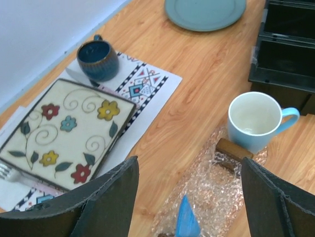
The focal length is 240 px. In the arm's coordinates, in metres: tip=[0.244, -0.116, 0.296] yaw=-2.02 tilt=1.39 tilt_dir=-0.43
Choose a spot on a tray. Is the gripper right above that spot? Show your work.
Tray: pixel (213, 199)
Spot straight below the gripper: (206, 220)
Offset right in the image: about 0.011 m
Offset up in the image: about 0.030 m
Image right, in the arm's axes = (cos(yaw), sin(yaw)) = (cos(-2.02), sin(-2.02)) = (-0.434, -0.901)
Image up, in the arm's axes = (-sin(yaw), cos(yaw)) = (0.901, -0.434)
Move = offset right * image right + offset up * image up = 0.011 * (-0.434, -0.901) + 0.030 * (0.901, -0.434) = (0.022, -0.023) m
Target = tip + move = (0.244, -0.116) + (0.022, -0.023) = (0.266, -0.139) m
Length of the move = sqrt(0.022^2 + (-0.023)^2) = 0.032 m
Lined up (within 0.02 m)? 0.032 >= 0.02, so no
